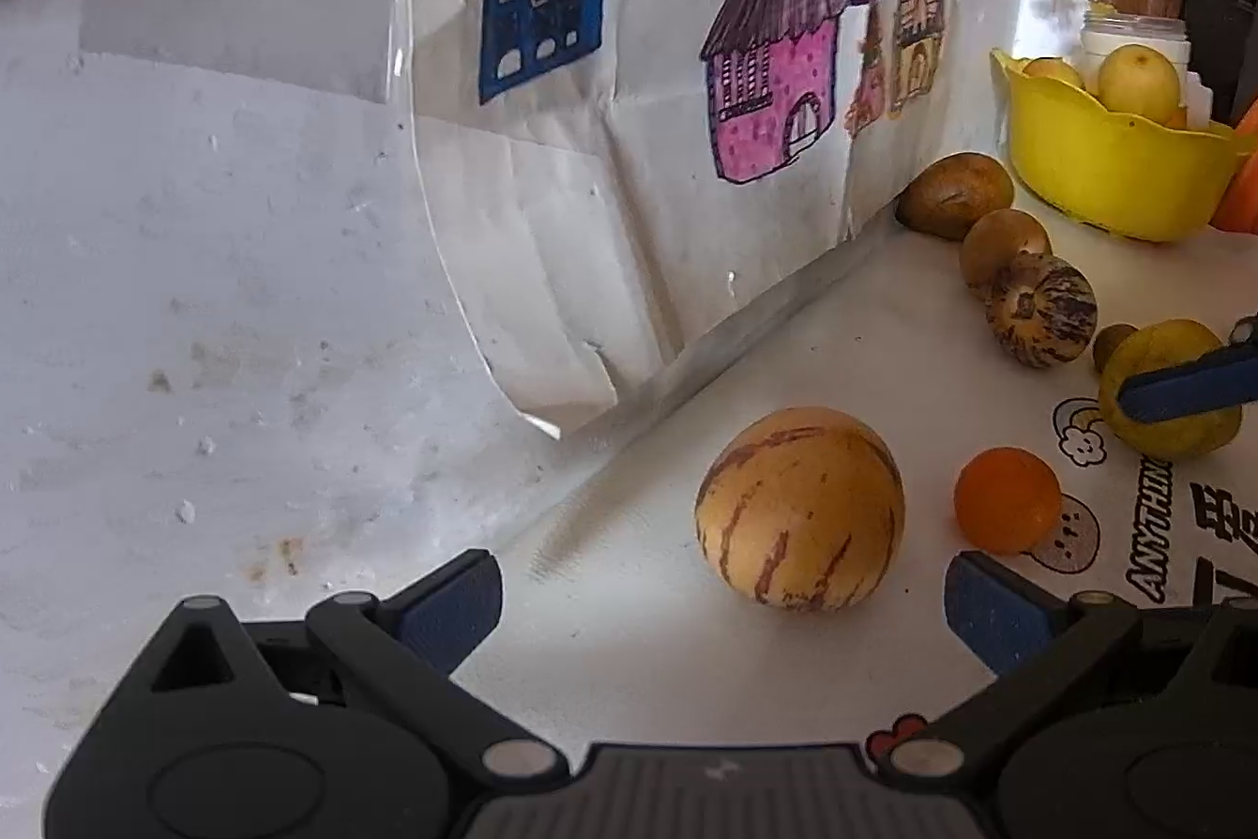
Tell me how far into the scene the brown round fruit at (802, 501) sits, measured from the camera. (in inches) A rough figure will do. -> 6 inches or so.
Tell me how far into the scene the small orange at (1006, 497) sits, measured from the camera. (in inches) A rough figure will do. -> 7 inches or so.
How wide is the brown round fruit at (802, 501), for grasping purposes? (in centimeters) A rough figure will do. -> 5 centimeters wide.
